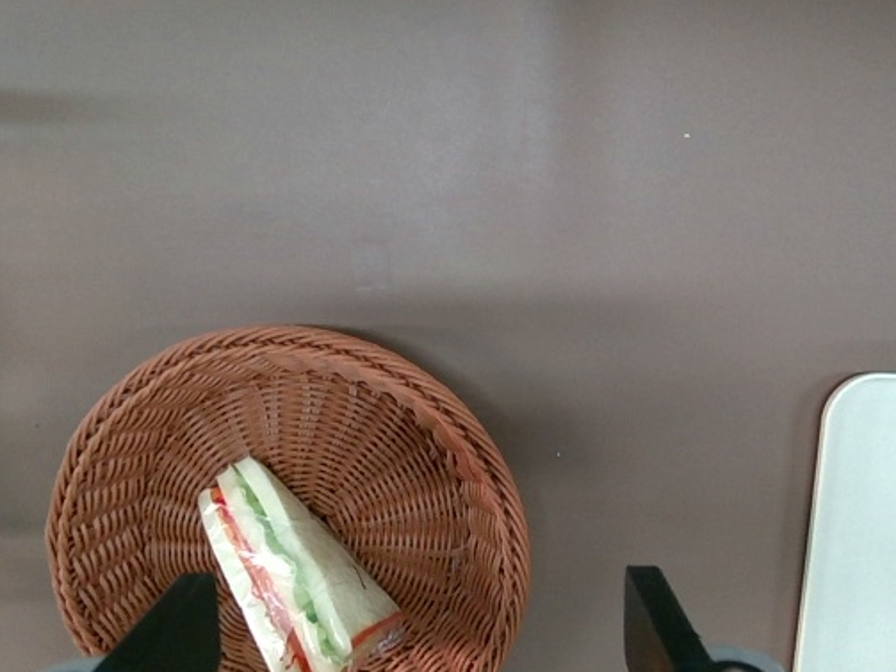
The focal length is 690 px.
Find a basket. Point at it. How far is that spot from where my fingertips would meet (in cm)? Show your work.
Where the fingertips would meet: pixel (417, 547), depth ≈ 16.3 cm
Basket: pixel (366, 435), depth ≈ 45.6 cm
Forward = object depth − fingertip depth = 45.6 − 16.3 = 29.3 cm
Right of the fingertips ≈ -5.5 cm
Down from the fingertips ≈ 2.0 cm
Total distance = √(forward² + right² + down²) = √(29.3² + (-5.5)² + 2.0²) = 29.9 cm
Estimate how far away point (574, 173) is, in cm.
44.4
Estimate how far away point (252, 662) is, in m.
0.481
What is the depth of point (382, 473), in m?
0.458
